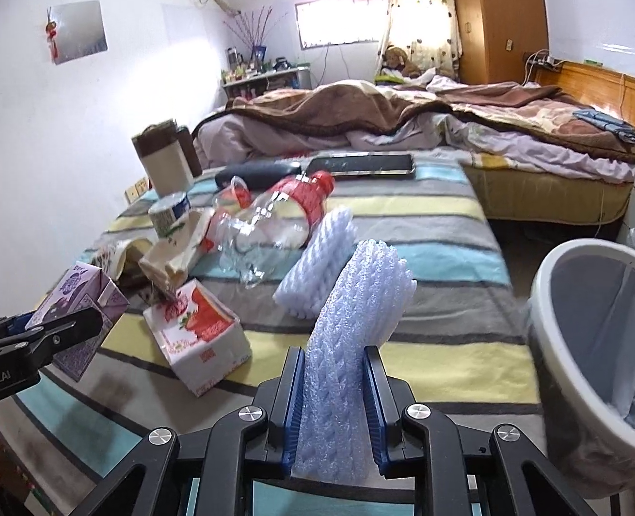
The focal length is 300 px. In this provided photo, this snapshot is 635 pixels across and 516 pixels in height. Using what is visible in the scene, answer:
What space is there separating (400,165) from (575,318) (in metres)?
0.303

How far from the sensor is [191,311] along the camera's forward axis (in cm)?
18.7

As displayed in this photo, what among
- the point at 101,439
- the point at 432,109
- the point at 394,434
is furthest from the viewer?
the point at 432,109

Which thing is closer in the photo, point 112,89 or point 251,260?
point 251,260

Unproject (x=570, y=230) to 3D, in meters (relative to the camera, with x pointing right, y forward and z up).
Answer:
(0.942, 0.819, 0.128)

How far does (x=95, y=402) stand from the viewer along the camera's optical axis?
16.7cm

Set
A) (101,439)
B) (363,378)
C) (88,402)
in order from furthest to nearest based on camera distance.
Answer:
(88,402)
(101,439)
(363,378)

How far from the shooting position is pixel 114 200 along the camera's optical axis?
1333 mm

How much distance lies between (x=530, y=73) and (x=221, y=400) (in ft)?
7.670

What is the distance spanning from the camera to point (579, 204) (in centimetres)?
64.3

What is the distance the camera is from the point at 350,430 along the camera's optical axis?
0.096 m

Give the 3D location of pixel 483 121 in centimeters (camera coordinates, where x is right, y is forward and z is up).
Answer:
(52.1, 77.8, 44.7)

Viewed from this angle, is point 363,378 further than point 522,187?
No

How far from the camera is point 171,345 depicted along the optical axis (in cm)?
16.2

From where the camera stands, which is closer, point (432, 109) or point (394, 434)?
point (394, 434)

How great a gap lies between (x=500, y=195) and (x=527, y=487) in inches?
33.75

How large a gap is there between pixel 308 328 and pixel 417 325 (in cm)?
7.5

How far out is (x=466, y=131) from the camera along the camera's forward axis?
765 mm

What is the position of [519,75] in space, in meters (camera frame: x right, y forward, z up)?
(1.398, 1.457, 1.335)

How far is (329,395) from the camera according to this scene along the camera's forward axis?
101 millimetres

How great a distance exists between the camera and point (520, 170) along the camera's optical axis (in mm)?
673

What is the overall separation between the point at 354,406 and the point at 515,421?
103 millimetres

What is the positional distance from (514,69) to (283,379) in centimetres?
239.1
